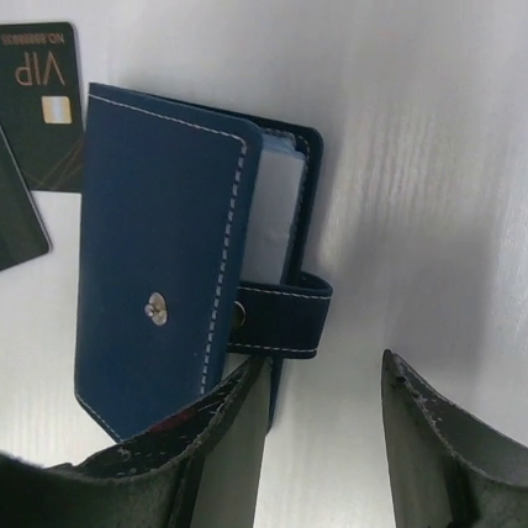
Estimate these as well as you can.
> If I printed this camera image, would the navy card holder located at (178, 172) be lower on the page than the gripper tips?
No
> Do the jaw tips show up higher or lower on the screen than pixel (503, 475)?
Higher
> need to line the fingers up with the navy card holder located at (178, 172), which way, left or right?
Left
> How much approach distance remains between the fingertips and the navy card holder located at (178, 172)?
1.6 cm
